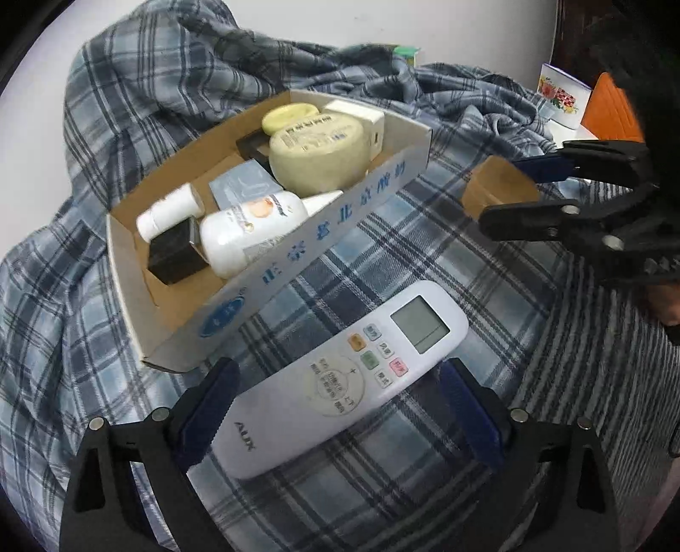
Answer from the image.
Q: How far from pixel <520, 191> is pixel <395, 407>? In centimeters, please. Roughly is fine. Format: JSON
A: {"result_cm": 14}
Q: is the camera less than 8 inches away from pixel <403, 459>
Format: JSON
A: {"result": true}
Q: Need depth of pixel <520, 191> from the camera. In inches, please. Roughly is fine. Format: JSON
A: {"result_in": 5}
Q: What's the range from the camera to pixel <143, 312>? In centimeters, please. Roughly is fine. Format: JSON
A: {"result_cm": 13}
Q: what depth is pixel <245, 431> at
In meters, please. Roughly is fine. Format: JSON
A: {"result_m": 0.10}
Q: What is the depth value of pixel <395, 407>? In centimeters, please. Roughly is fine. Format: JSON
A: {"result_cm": 12}
